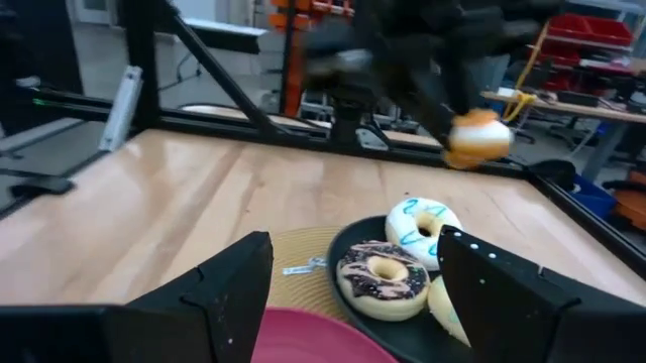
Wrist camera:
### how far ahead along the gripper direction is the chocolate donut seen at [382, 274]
Something like 15.2 cm.

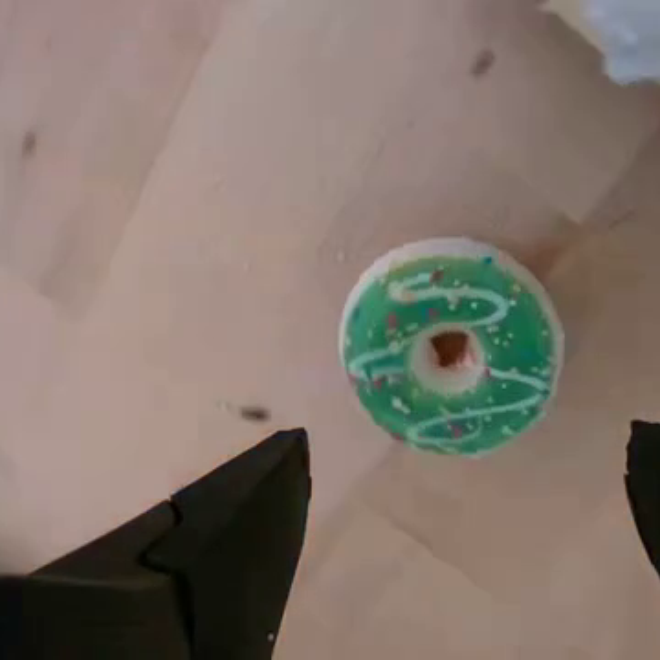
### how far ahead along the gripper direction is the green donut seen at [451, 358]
Something like 2.6 cm.

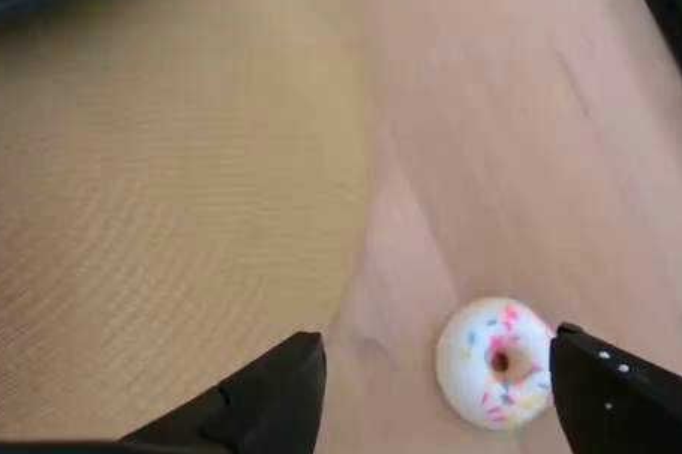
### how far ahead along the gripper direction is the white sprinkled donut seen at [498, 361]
Something like 6.0 cm.

